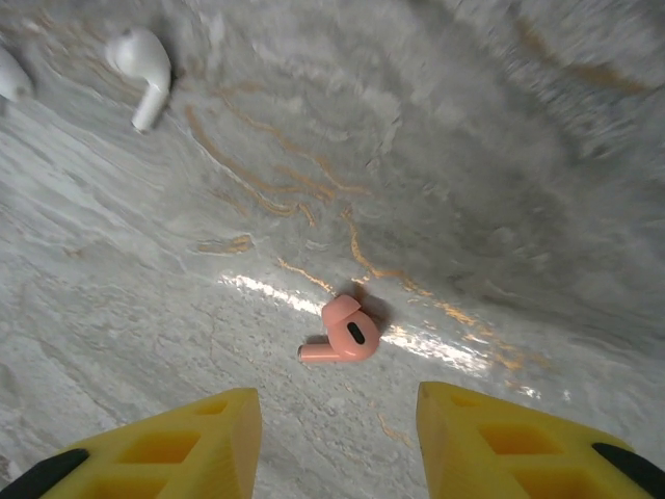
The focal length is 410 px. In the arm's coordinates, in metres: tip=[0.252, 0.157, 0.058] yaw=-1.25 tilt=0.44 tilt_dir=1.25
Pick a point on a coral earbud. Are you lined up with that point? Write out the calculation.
Coral earbud: at (343, 335)
Going straight down, the gripper lands at: (375, 347)
Error right in the picture ≈ -0.009 m
Error up in the picture ≈ 0.003 m
Picture right, in the arm's axes = (cos(yaw), sin(yaw)) = (cos(-1.25), sin(-1.25)) = (0.315, -0.949)
Picture up, in the arm's axes = (-sin(yaw), cos(yaw)) = (0.949, 0.315)
Move = error right × picture right + error up × picture up = -0.009 × (0.315, -0.949) + 0.003 × (0.949, 0.315) = (0.000, 0.009) m
Target = tip + move = (0.252, 0.157) + (0.000, 0.009) = (0.252, 0.166) m
Distance to move = √(0.000² + 0.009²) = 0.009 m
Lined up (within 0.02 m)? 0.009 < 0.02, so yes
